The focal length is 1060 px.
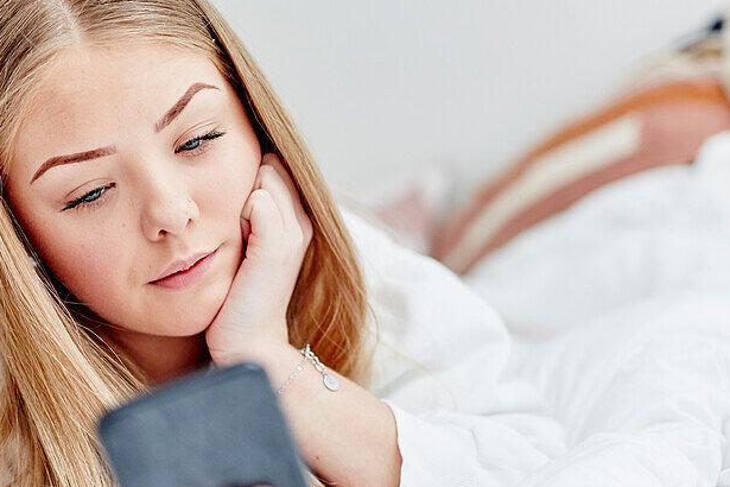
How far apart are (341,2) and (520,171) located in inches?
18.3

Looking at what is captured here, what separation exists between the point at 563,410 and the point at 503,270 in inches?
14.8

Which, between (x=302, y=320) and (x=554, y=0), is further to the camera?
(x=554, y=0)

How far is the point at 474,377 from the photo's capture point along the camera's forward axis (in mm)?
1028

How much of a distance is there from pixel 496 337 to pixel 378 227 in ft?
0.73

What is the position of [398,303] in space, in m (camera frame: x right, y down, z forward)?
(0.03, 0.06, 1.08)

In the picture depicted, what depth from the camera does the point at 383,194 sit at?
5.98ft

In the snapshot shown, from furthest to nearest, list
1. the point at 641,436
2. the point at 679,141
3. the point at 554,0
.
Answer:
1. the point at 554,0
2. the point at 679,141
3. the point at 641,436

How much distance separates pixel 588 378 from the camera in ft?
3.47

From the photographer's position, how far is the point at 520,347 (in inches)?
50.5

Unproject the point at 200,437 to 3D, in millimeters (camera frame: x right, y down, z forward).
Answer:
(-86, 101, 542)

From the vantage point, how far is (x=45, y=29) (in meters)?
0.81

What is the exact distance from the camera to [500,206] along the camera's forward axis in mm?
1624

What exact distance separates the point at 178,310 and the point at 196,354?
130mm

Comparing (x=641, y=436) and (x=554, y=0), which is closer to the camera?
(x=641, y=436)

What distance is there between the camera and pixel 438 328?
1.06 metres

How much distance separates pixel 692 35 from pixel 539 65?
251mm

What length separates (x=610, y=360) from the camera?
3.44 feet

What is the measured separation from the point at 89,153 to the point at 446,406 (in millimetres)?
428

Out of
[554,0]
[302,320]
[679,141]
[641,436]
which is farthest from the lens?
[554,0]

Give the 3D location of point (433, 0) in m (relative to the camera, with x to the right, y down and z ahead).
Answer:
(0.12, -0.42, 1.87)

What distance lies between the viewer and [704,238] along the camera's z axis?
1284mm

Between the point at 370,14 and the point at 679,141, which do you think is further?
the point at 370,14
